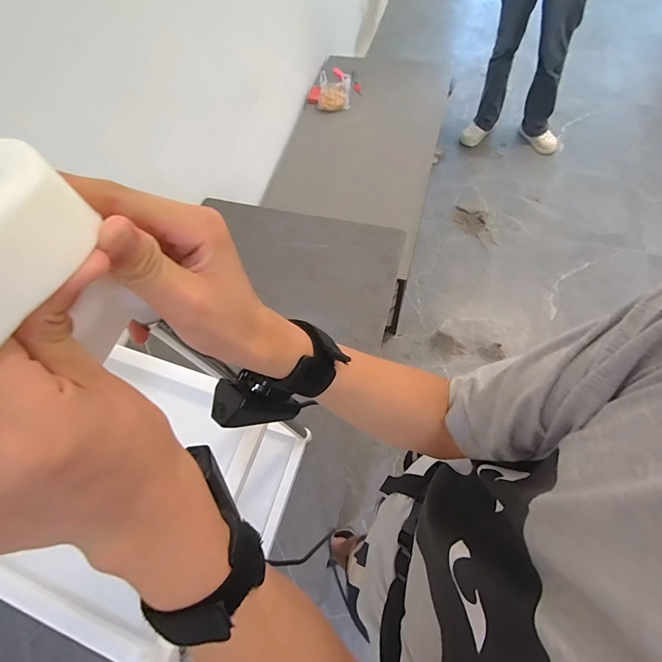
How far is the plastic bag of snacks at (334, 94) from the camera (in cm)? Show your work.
Edge pixels: (324, 71), (324, 111)
True span ~ 17.3 cm
Span in the image = 111 - 71 = 40 px
Focal length ~ 370 px
Distance = focal length * true span / span in the image = 370 * 17.3 / 40 = 160.0 cm
